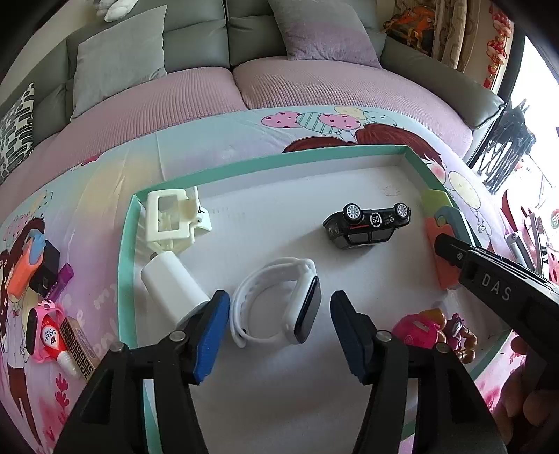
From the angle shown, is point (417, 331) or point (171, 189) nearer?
point (417, 331)

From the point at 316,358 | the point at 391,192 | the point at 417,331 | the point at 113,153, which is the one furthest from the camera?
the point at 113,153

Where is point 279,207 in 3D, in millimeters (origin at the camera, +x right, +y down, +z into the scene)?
(1, -28, 182)

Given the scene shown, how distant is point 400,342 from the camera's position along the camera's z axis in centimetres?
6.9

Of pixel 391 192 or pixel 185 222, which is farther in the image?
pixel 391 192

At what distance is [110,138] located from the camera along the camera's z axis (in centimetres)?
28.6

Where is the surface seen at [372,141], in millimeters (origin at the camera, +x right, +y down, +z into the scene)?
(125, -132, 243)

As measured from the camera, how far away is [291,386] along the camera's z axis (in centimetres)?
11.2

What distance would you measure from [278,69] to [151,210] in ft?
1.806

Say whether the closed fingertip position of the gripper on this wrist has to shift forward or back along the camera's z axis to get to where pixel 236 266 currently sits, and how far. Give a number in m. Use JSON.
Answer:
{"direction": "forward", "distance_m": 0.023}

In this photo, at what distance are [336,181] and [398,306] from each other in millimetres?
128

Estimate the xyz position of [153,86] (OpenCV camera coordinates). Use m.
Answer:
(-0.362, -0.444, 0.421)

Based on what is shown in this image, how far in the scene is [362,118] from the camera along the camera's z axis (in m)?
0.282

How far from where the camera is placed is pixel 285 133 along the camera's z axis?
244mm

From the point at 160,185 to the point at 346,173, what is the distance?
17.8cm

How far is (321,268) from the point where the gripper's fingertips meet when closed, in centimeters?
4.2

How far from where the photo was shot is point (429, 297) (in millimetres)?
140

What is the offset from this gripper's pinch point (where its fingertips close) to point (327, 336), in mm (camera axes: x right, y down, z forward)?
(32, 28, -2)

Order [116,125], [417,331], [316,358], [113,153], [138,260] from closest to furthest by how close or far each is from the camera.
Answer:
[417,331] → [316,358] → [138,260] → [113,153] → [116,125]

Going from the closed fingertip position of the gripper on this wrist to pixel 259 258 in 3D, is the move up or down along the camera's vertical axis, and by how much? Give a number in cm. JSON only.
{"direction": "up", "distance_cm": 2.1}

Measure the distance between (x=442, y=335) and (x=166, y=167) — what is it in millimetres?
294

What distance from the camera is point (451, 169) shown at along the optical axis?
22.3 cm

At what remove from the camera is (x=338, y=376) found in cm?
11.5

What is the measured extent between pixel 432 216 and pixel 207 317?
0.195m

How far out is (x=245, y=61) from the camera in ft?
2.029

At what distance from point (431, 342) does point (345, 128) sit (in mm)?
272
